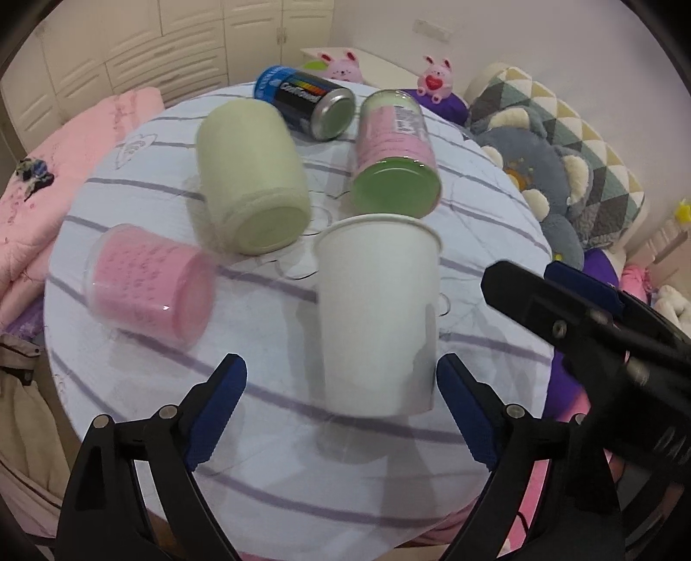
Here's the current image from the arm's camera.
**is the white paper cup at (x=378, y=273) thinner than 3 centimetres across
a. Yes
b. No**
b

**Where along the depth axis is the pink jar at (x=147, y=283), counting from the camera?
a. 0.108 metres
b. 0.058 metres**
a

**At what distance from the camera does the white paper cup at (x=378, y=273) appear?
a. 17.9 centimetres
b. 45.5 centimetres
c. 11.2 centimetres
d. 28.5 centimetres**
c

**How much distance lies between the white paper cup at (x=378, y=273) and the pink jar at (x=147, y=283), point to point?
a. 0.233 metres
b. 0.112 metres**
b

